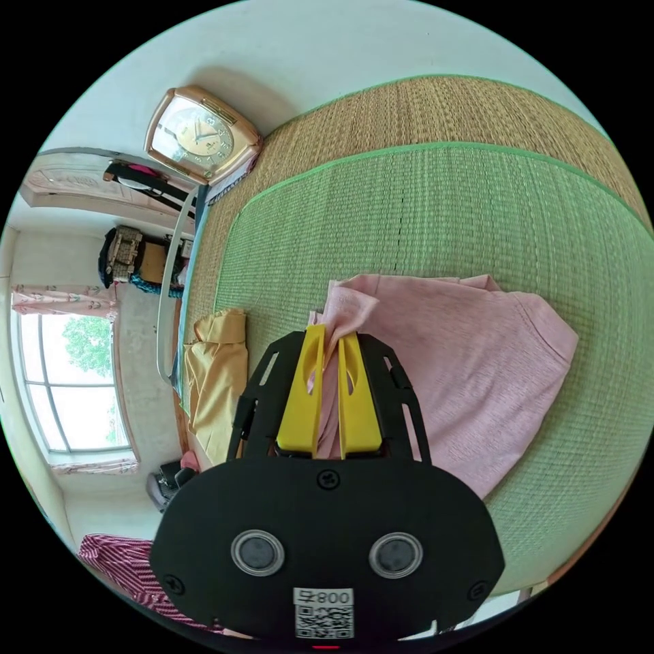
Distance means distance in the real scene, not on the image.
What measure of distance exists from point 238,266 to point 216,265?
0.561ft

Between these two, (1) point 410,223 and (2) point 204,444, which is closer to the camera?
(1) point 410,223

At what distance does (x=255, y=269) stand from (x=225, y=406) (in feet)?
1.14

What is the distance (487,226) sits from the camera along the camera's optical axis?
16.9 centimetres

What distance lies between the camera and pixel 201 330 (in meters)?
0.44

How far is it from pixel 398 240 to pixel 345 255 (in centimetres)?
8.4

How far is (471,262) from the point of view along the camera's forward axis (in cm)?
18.4

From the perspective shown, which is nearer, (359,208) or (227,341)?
(359,208)

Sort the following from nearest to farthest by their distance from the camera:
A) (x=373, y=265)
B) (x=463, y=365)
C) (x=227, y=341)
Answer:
1. (x=463, y=365)
2. (x=373, y=265)
3. (x=227, y=341)

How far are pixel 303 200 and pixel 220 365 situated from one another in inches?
16.50

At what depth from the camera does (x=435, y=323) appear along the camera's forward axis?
191 millimetres

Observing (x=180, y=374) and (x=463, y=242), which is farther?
(x=180, y=374)

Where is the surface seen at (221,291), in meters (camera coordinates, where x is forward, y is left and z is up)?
(0.516, 0.322, 0.128)

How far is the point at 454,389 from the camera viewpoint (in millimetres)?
182

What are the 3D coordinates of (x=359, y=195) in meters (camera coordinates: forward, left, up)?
(0.269, -0.050, 0.228)

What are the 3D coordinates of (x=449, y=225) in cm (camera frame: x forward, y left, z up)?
(19.7, -15.5, 14.0)

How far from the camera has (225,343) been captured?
40.9 cm

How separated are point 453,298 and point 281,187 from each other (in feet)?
1.50

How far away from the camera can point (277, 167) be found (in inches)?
15.98

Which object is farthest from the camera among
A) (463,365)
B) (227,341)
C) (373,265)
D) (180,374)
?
(180,374)

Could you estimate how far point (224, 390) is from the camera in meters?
0.42

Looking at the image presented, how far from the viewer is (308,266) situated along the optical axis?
320 millimetres

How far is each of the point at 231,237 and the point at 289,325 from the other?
0.41m
